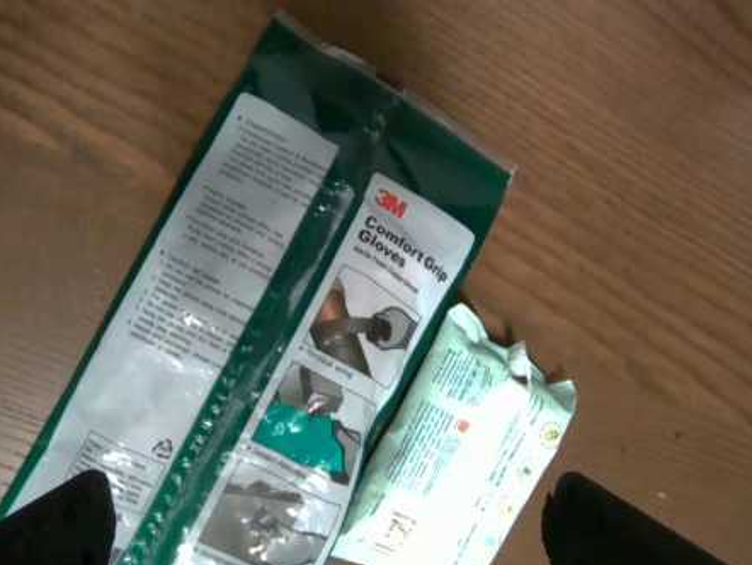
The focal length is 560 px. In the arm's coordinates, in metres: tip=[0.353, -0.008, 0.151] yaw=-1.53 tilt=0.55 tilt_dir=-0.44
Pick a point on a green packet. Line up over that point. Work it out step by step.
Green packet: at (259, 348)
Spot straight below the gripper: (229, 392)
Gap right in the picture ≈ 0.012 m
Gap up in the picture ≈ 0.020 m
Picture right, in the arm's axes = (cos(yaw), sin(yaw)) = (cos(-1.53), sin(-1.53)) = (0.041, -0.999)
Picture up, in the arm's axes = (-sin(yaw), cos(yaw)) = (0.999, 0.041)
Move = gap right * picture right + gap up * picture up = 0.012 * (0.041, -0.999) + 0.020 * (0.999, 0.041) = (0.020, -0.011) m
Goal = tip + move = (0.353, -0.008) + (0.020, -0.011) = (0.373, -0.019) m
Distance to move = sqrt(0.020^2 + (-0.011)^2) = 0.023 m
Lined up to begin with (within 0.02 m)? 0.023 >= 0.02, so no
